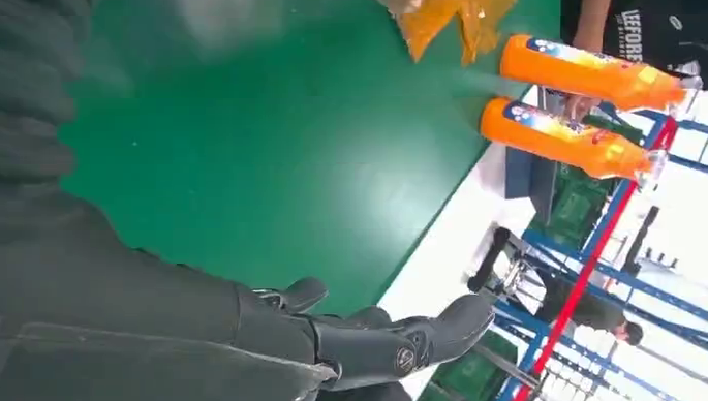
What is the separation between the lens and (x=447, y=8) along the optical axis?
1.869ft

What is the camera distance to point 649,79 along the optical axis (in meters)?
0.630

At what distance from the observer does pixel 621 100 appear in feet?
2.181

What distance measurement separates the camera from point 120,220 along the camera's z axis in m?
0.355

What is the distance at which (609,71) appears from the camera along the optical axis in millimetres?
668

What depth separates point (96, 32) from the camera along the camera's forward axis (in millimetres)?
291

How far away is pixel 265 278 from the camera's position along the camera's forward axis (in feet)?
1.679

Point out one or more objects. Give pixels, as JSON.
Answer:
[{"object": "seated person", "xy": [686, 12]}]
